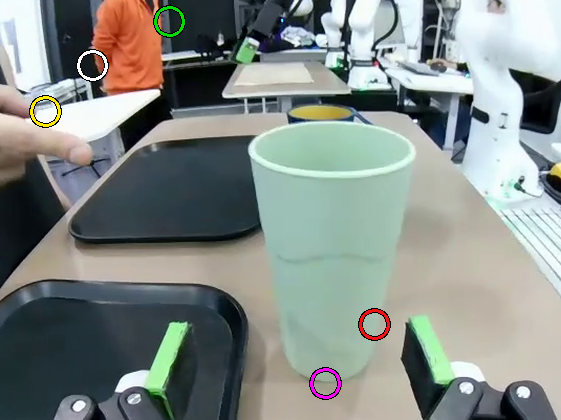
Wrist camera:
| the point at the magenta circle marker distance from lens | 24.3 centimeters. |
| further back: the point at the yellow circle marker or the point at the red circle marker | The point at the yellow circle marker. |
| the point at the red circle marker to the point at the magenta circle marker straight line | 5.8 centimeters. |
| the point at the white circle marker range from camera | 395.7 centimeters. |
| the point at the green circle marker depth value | 386.0 centimeters. |
